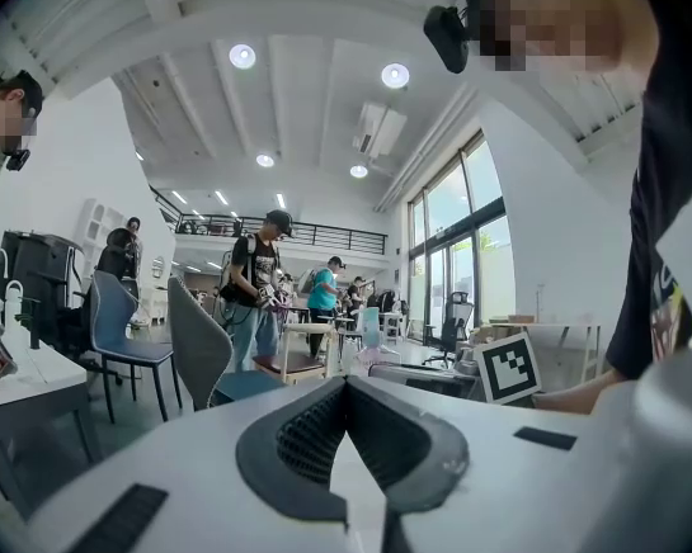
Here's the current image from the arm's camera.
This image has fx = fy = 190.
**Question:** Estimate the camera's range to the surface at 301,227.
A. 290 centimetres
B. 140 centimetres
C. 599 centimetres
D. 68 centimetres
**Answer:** C

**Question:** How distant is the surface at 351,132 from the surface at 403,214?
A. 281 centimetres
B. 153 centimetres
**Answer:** A

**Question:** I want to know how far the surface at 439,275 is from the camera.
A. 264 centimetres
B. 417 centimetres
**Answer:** B

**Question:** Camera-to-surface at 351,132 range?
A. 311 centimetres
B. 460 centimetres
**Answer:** B

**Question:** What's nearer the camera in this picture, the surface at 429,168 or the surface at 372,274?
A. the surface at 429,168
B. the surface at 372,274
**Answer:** A

